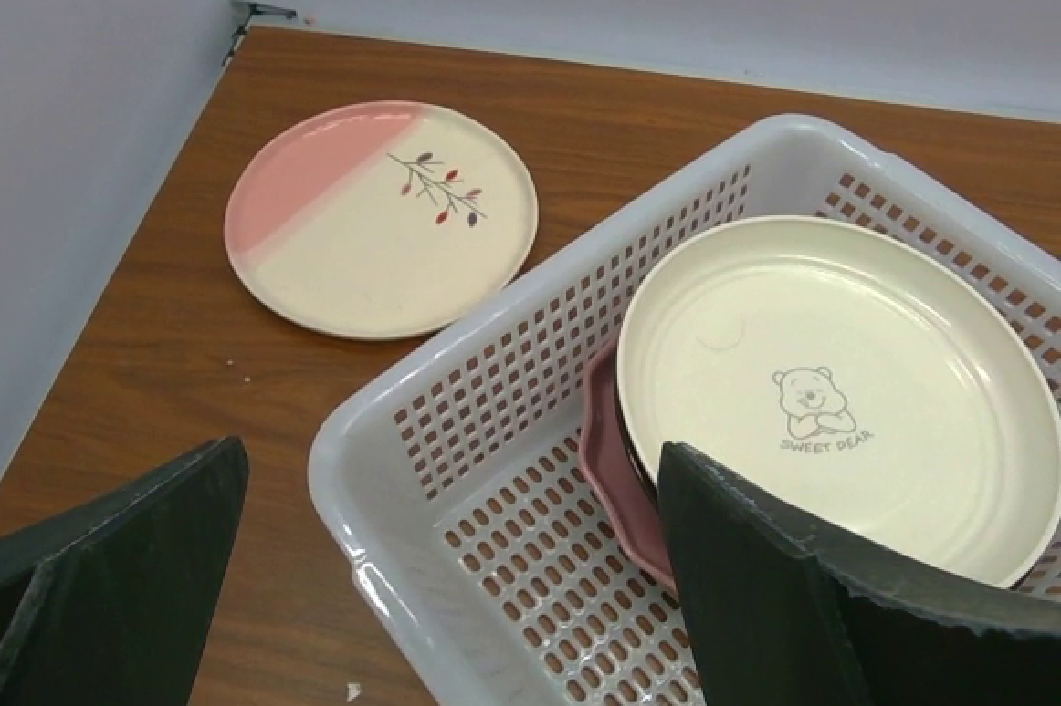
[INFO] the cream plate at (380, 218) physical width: 20.7 centimetres
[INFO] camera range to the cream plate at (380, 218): 48.3 centimetres
